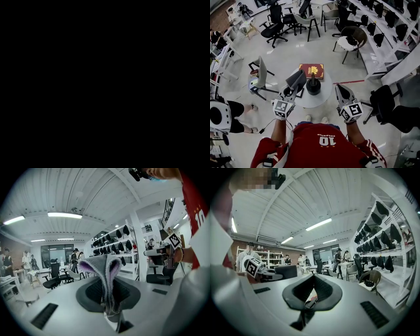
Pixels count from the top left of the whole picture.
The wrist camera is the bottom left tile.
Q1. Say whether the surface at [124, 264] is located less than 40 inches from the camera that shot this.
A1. No

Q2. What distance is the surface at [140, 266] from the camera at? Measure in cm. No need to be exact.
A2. 144 centimeters

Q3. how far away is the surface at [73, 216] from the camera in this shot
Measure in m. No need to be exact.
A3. 1.32 meters

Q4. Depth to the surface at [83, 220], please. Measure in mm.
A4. 2219 millimeters

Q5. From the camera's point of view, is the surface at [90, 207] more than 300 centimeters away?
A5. No

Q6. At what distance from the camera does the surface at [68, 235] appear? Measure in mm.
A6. 2938 millimeters

